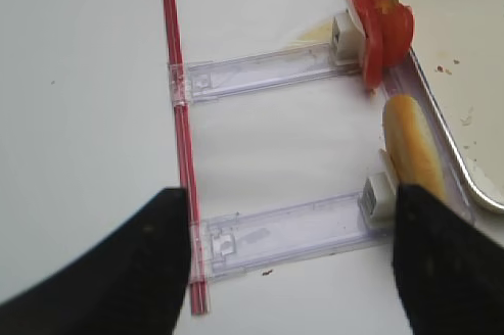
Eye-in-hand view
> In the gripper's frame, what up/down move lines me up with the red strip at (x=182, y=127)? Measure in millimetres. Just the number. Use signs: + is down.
85
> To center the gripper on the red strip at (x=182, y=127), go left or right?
left
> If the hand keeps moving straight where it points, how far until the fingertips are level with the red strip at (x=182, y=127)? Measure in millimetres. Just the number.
250
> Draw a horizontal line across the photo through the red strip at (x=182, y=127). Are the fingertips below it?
yes
